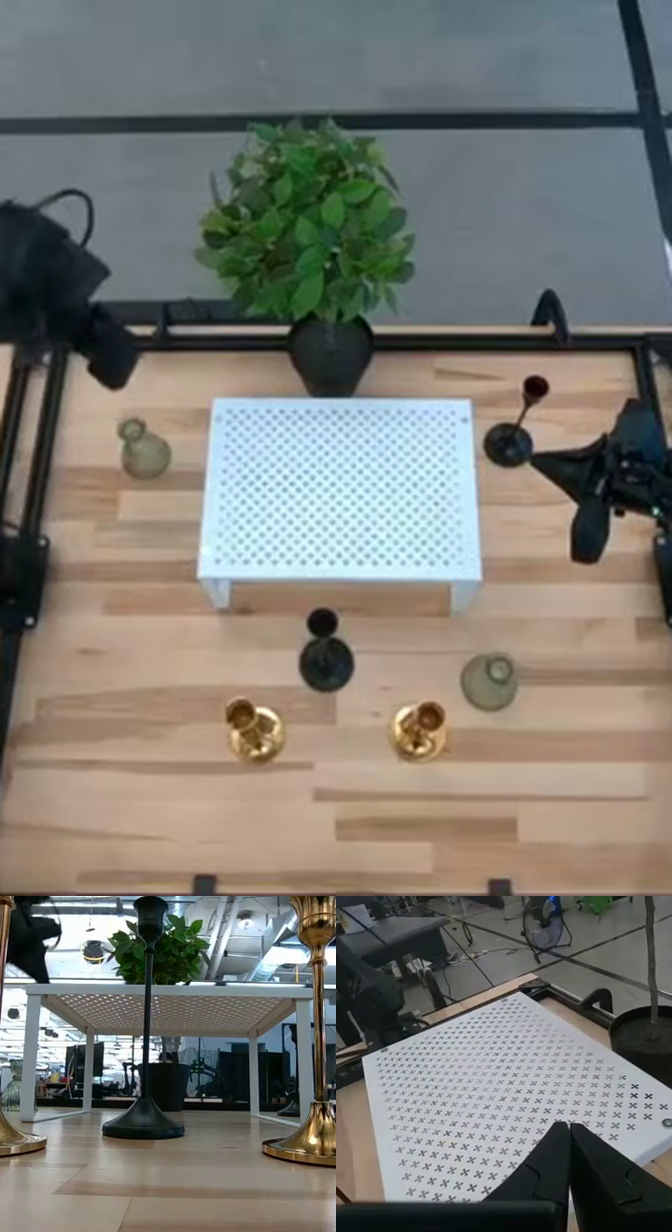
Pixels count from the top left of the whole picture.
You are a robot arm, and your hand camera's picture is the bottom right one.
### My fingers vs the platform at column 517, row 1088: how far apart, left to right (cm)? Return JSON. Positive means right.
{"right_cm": -3.1}

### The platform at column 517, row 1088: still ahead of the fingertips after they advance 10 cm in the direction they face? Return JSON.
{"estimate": true}

